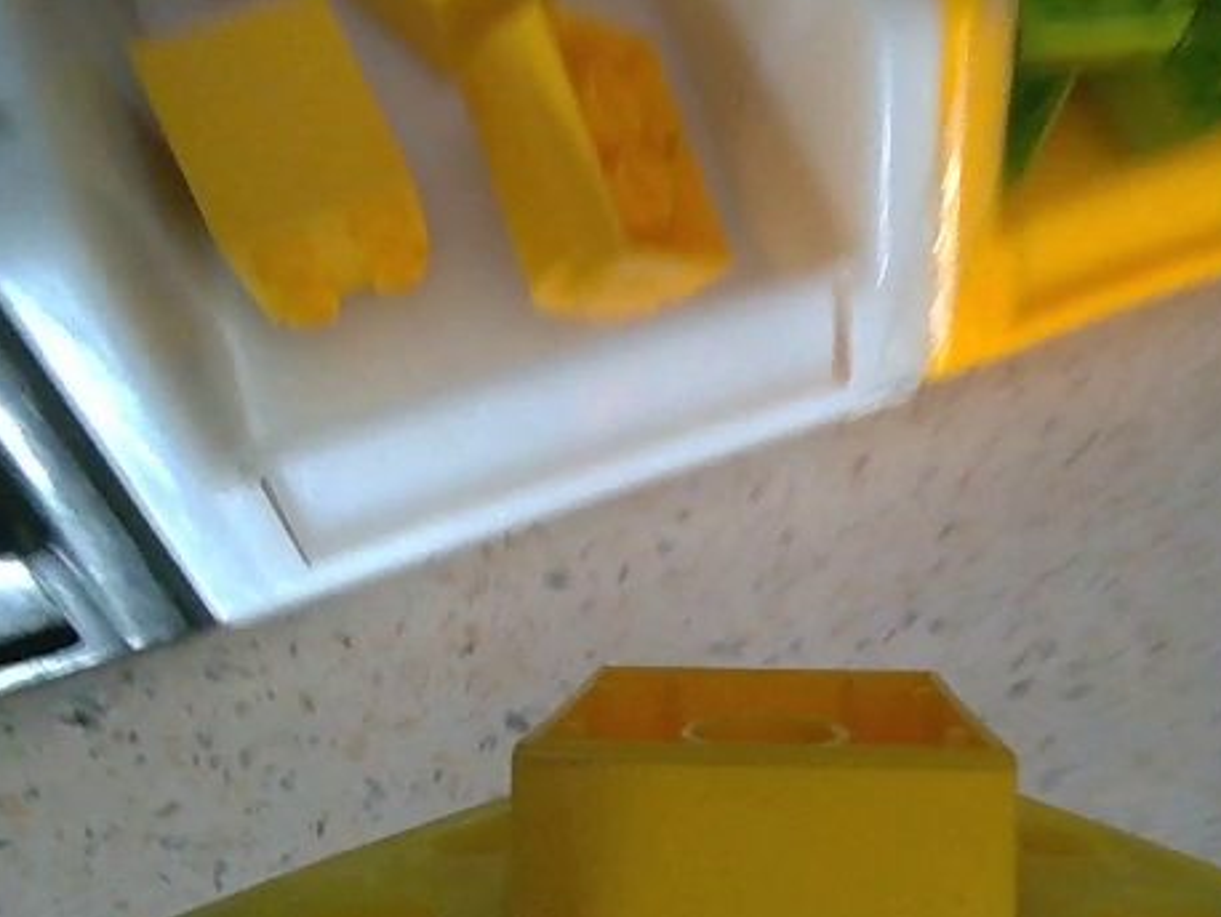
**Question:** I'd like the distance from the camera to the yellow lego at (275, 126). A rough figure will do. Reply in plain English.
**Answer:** The camera depth at the yellow lego at (275, 126) is 16 centimetres.

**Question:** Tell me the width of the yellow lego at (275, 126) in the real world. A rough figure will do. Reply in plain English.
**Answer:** The yellow lego at (275, 126) is roughly 3 centimetres across.

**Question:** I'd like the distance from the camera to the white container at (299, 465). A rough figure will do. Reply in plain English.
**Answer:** The white container at (299, 465) appears at a camera distance of 15 centimetres.

